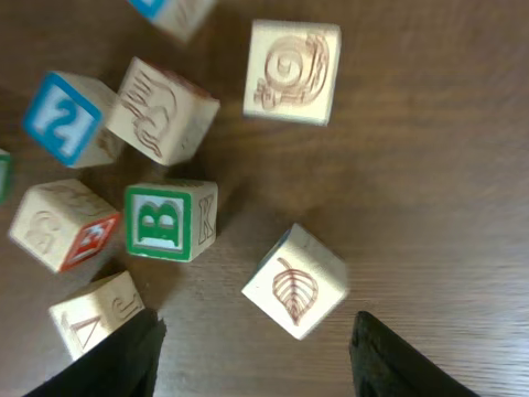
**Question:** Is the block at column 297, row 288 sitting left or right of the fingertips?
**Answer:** right

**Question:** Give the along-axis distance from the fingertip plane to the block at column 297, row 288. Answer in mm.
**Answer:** 39 mm

